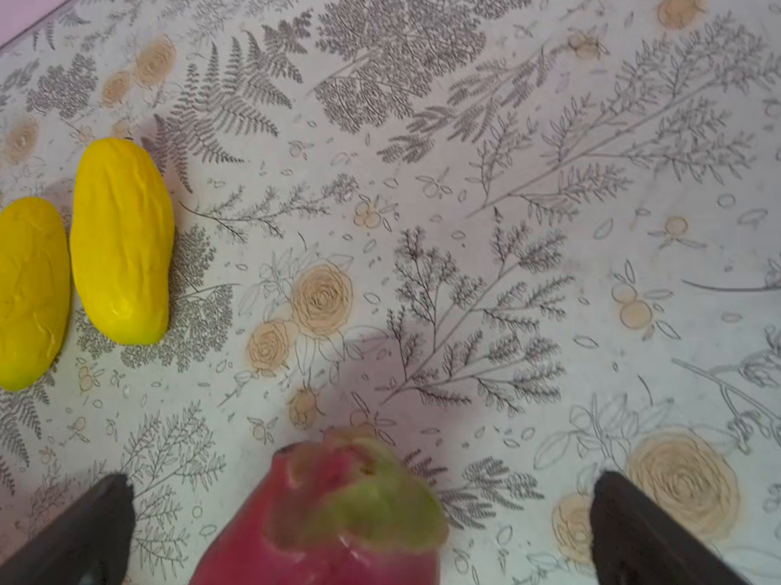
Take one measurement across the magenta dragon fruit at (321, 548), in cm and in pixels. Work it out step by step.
Real span ≈ 9.0 cm
Edge pixels: (208, 548), (441, 548)
Span in pixels = 441 − 208 = 233 px
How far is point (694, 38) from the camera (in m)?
0.231
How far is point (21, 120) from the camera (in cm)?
41.8
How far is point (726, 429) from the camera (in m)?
0.191
